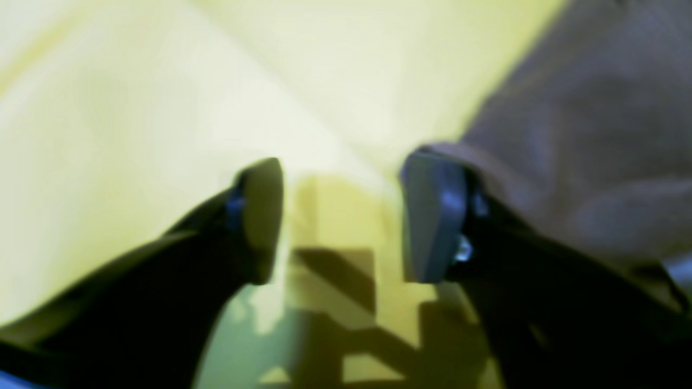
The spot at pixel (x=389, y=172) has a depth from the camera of 13.4 cm.
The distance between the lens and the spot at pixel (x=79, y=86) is 13.0 cm.
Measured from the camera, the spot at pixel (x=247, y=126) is 13.3 cm away.
